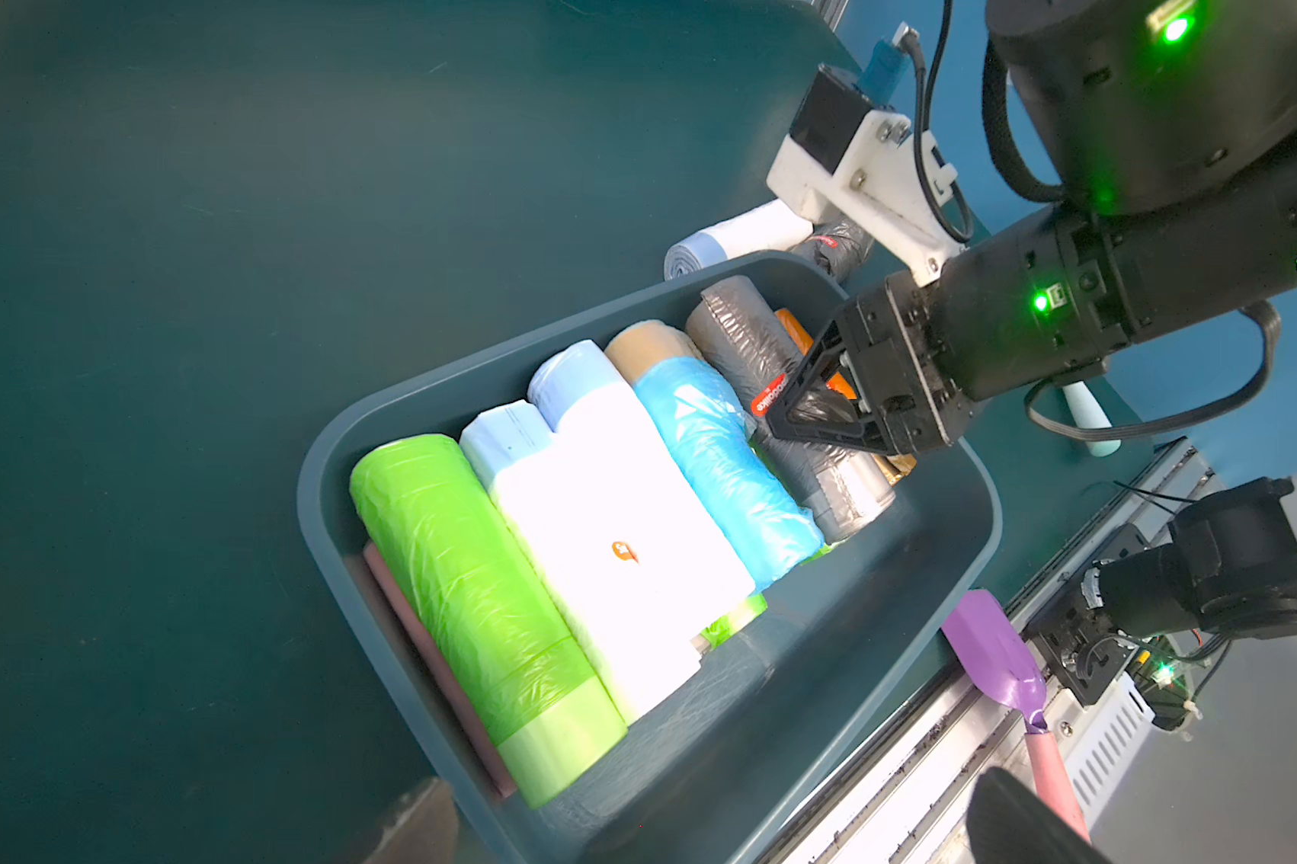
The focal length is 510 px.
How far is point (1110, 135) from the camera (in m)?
0.138
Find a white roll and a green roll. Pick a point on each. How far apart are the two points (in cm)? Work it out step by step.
White roll: at (546, 490), depth ≈ 22.6 cm
Green roll: at (459, 566), depth ≈ 19.8 cm
Offset across the image ≈ 3.7 cm
Depth offset = 22.6 - 19.8 = 2.8 cm
Total distance = √(offset across the image² + depth offset²) = √(3.7² + 2.8²) = 4.6 cm
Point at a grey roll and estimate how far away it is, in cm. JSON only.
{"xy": [835, 481], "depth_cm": 26.9}
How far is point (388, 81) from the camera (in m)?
0.384
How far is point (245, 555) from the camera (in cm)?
24.8
